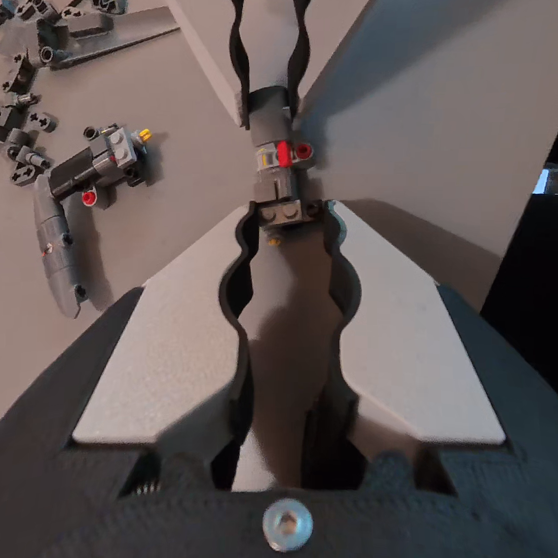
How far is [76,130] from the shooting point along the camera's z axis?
19.6 cm

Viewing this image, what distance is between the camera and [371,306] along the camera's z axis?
88 millimetres

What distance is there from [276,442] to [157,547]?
101 mm

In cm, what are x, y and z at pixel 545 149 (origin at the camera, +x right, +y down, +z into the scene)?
(9.3, -4.6, 13.2)

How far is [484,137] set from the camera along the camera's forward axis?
0.455ft

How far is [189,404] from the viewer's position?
0.070 m

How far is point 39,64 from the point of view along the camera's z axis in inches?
7.84

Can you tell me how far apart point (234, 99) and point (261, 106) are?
0.034 feet

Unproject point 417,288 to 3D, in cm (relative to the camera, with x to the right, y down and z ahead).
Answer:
(3.3, 0.2, 9.3)

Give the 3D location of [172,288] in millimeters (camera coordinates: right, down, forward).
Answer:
(-25, 2, 94)

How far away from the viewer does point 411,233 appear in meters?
0.142

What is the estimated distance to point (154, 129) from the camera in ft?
0.598

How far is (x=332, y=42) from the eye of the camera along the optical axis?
12.0 cm

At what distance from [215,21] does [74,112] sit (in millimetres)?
119

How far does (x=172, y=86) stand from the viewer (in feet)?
0.599
